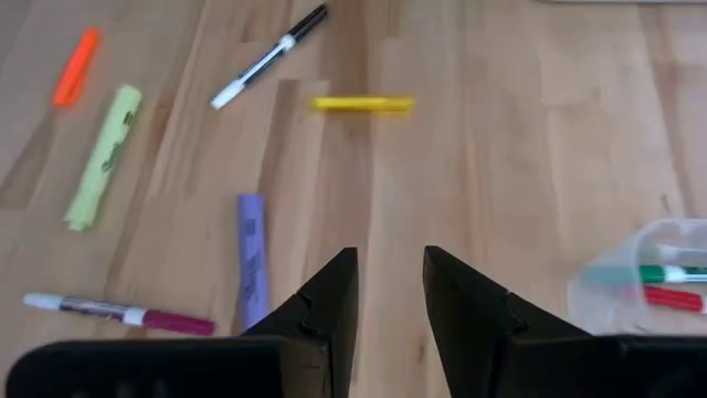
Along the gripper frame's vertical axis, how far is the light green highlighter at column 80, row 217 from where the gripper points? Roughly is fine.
You'd move 47 mm down.
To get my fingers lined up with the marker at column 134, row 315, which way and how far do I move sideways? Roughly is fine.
Roughly 162 mm left for the marker at column 134, row 315.
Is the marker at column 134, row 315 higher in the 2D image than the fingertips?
No.
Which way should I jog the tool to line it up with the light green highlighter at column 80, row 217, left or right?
It's left for the light green highlighter.
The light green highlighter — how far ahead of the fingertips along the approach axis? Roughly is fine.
141 mm or so.
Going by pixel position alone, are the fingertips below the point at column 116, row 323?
No.
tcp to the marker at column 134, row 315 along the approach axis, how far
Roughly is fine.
That'd be 98 mm.
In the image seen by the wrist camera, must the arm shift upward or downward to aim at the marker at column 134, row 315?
Down.
